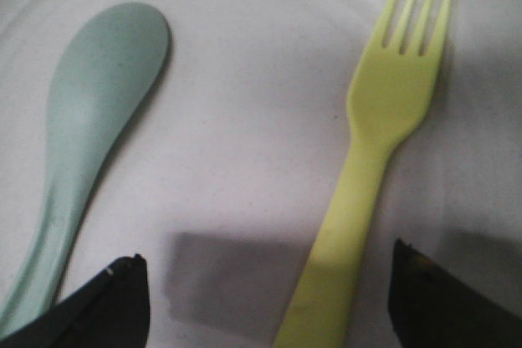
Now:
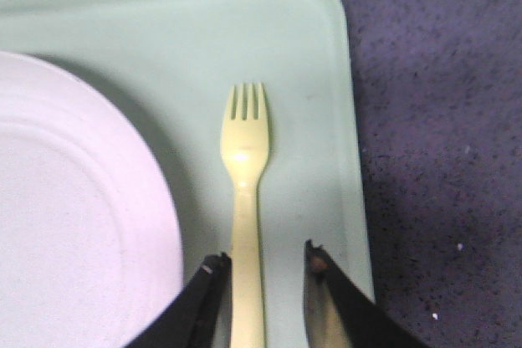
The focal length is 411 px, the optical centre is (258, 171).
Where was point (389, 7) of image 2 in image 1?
out of view
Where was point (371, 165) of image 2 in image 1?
out of view
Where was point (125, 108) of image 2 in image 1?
out of view
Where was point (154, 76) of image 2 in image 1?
out of view
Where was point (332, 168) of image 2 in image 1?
out of view
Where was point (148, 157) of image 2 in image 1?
out of view
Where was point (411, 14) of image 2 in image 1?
out of view
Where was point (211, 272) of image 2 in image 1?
on the gripper
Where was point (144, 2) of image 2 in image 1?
out of view
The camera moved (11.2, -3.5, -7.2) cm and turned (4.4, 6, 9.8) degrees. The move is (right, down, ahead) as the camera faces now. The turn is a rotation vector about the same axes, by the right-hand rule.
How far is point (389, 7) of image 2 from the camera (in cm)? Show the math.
Same point in image 1: out of view, so can't triangulate
Depth by eye ~ 23.2 cm
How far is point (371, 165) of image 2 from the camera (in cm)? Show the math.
Same point in image 1: out of view, so can't triangulate
Depth by eye ~ 22.0 cm
